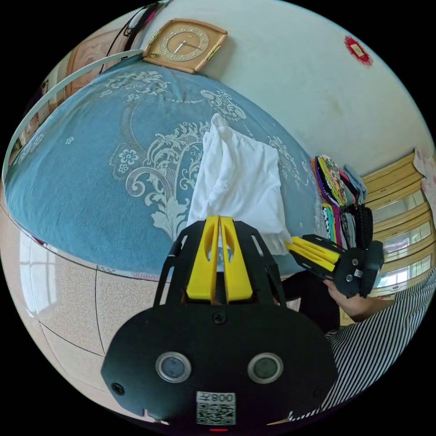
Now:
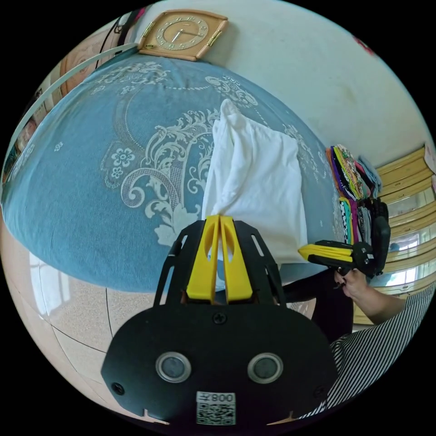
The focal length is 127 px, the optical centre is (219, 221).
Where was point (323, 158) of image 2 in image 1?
[307, 167]
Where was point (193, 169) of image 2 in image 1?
[185, 171]
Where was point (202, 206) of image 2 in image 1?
[191, 200]
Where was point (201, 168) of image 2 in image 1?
[192, 171]
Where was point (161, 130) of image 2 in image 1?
[160, 137]
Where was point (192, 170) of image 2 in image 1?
[184, 172]
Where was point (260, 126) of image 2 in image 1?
[245, 138]
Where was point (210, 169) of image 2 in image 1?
[199, 171]
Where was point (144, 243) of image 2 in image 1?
[142, 225]
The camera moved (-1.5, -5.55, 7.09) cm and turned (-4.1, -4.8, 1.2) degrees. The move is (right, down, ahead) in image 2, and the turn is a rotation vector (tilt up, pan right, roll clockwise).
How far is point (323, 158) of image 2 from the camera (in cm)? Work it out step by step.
Same point in image 1: (307, 167)
Lens distortion: too large to triangulate
Estimated depth: about 104.4 cm
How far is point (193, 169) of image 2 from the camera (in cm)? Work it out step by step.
Same point in image 1: (185, 171)
Lens distortion: small
Without the rotation = (185, 171) rotated by (4.1, 4.8, -1.2) degrees = (194, 162)
Disparity in y = 162 - 169 = -7 px, too small to triangulate
Estimated depth: about 33.7 cm
